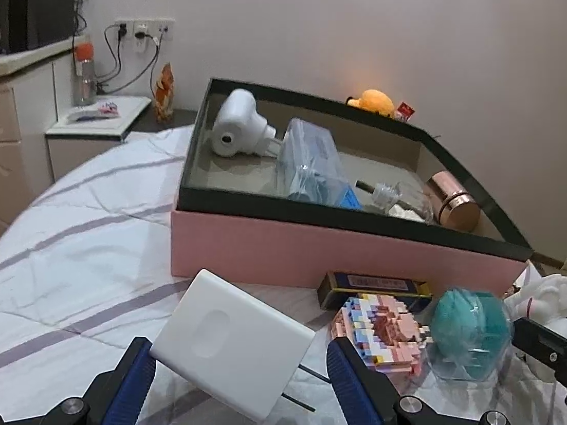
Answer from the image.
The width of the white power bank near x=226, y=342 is 48 mm.
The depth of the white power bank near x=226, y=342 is 108 mm.
